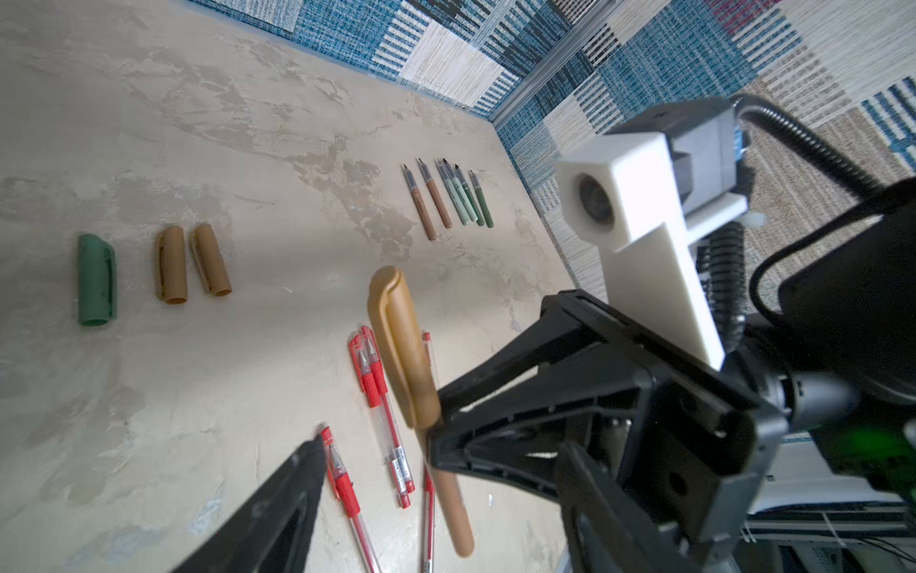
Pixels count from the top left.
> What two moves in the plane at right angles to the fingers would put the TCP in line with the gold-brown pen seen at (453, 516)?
7 mm right and 62 mm down
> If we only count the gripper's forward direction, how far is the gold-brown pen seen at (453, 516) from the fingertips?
19 mm
